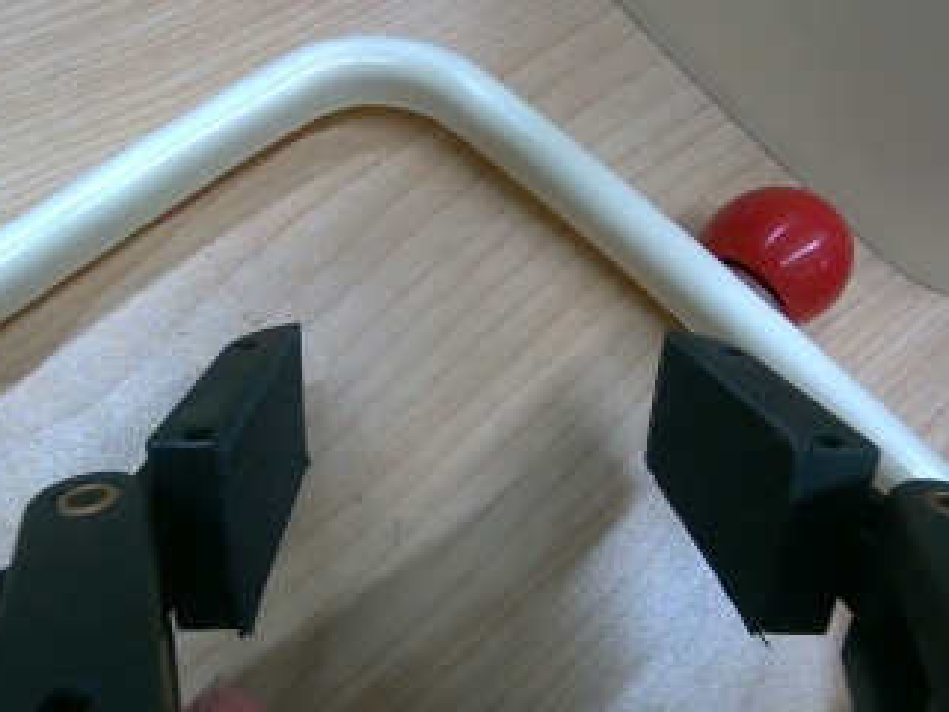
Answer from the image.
- Which way along the image's horizontal axis does the white tube near (387, 75) need to go to meet the red ball near (781, 250)? Reply with left or right.
- right
- Is the width of the red ball near (781, 250) smaller than 5 cm?
- yep
- If the red ball near (781, 250) were slid to the white tube near (387, 75), which way would it move in the image, down or up?
- up
